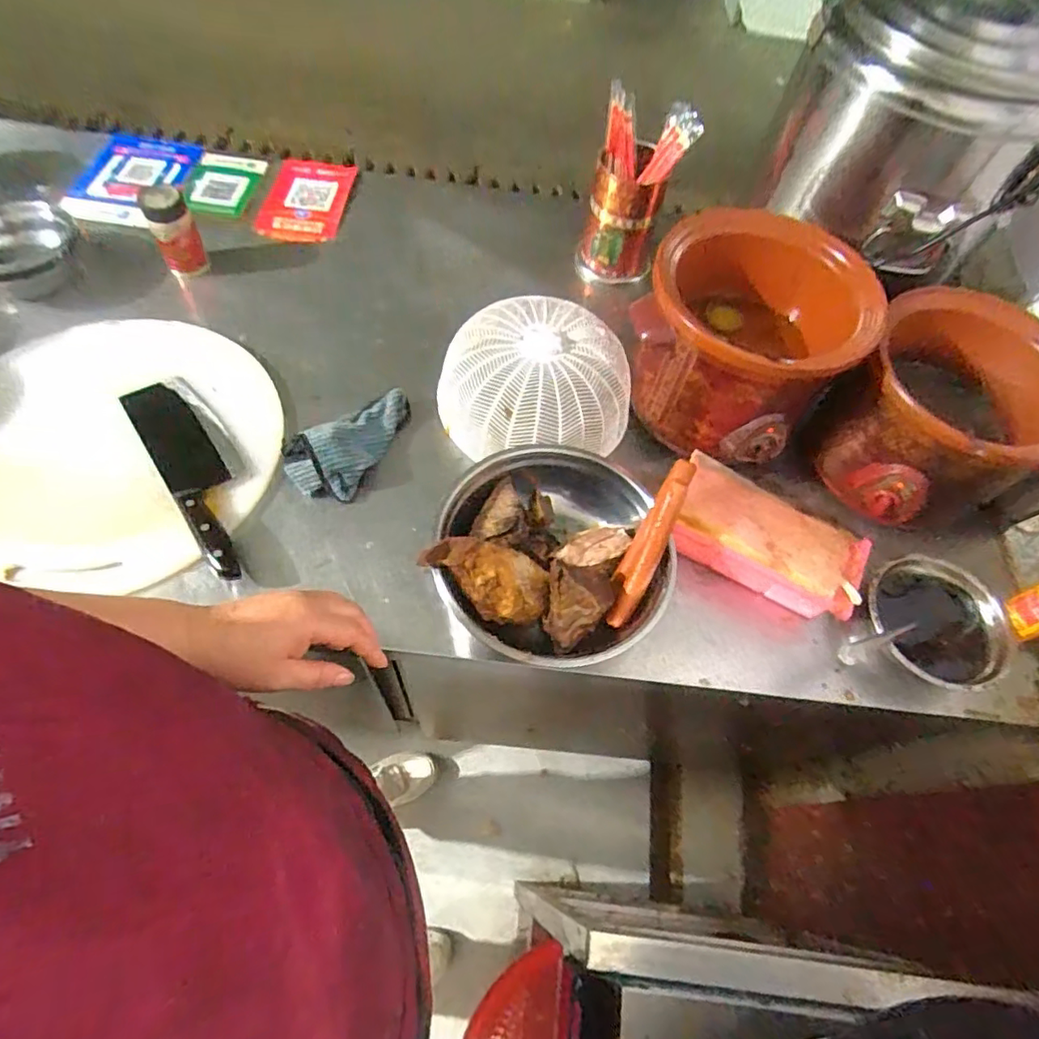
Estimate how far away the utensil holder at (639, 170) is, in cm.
84.8
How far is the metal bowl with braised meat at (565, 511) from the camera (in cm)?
62.4
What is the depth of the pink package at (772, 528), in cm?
66.7
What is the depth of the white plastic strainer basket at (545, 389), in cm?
72.5
